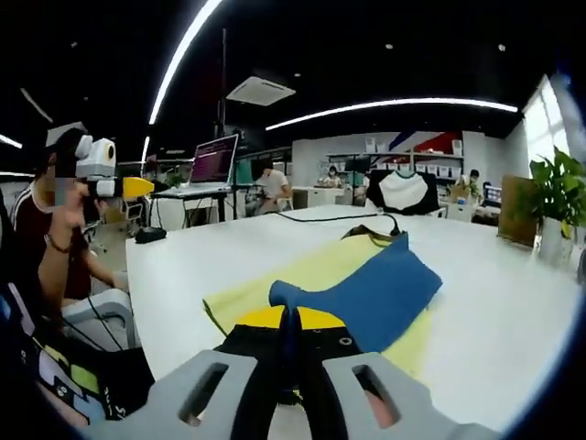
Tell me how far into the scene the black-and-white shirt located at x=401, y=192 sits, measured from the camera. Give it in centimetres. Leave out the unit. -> 102.5
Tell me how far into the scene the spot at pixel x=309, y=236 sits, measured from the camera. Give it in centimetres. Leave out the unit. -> 50.8
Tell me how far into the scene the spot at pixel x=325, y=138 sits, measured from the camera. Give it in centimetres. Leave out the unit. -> 598.4
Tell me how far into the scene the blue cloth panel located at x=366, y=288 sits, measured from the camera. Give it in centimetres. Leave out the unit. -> 22.0
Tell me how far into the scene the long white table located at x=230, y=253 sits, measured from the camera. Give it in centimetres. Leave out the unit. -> 37.8
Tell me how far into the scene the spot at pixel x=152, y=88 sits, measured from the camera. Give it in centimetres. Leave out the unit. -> 220.1
